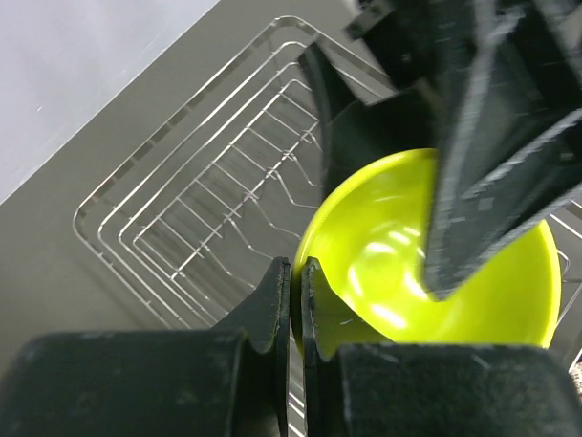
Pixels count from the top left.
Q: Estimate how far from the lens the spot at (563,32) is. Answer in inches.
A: approximately 4.4 in
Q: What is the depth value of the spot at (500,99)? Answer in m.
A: approximately 0.125 m
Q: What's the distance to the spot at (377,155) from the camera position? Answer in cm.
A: approximately 22.2 cm
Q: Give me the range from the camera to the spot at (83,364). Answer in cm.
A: approximately 3.3 cm
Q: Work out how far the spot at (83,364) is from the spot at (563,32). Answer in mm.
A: approximately 147 mm
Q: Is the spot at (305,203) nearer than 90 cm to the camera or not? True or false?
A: true
